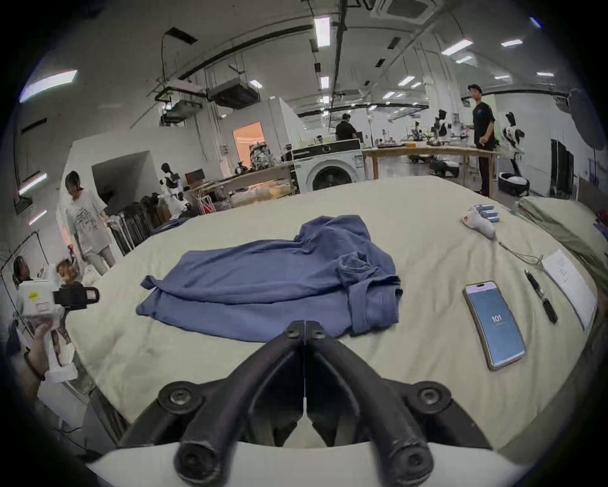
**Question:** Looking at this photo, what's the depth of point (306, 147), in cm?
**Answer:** approximately 137.5 centimeters

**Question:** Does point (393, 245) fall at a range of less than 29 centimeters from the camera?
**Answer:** no

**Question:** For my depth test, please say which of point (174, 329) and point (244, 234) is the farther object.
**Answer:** point (244, 234)

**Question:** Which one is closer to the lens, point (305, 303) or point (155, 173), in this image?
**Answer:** point (305, 303)

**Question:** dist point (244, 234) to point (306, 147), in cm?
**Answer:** approximately 108.5 centimeters

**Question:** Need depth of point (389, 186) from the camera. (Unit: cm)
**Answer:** approximately 81.9 centimeters

